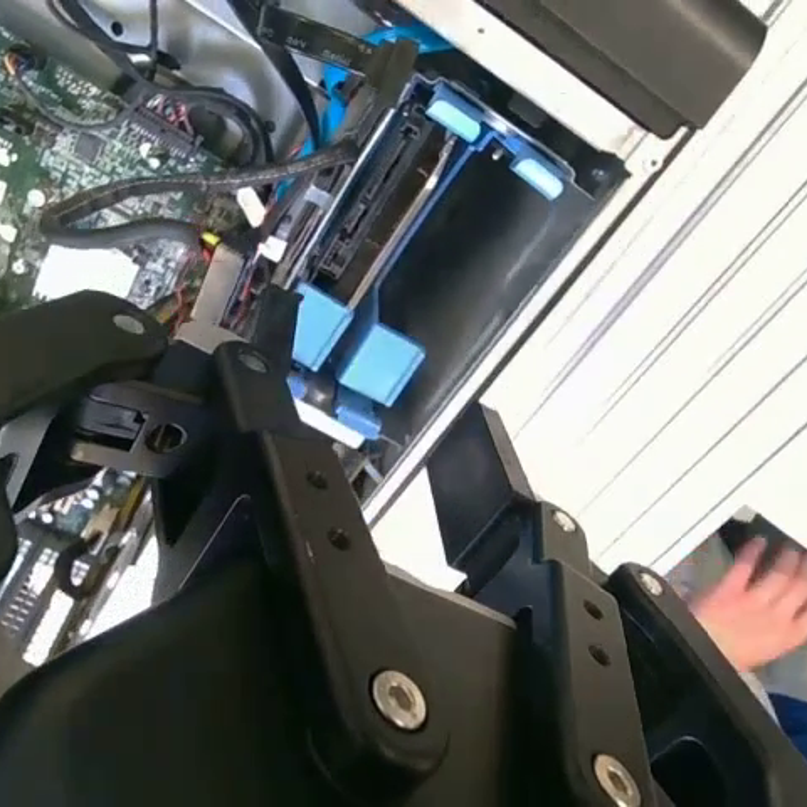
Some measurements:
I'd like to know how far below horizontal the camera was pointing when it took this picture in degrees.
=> 58 degrees
